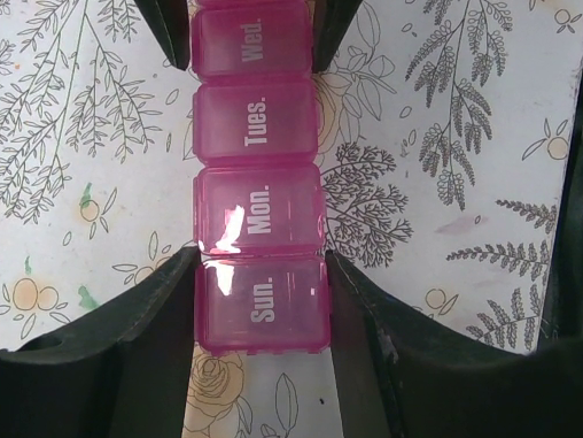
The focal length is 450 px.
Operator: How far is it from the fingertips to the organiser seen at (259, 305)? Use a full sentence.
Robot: The organiser seen at (259, 305) sits 2.1 cm from the gripper's fingertips.
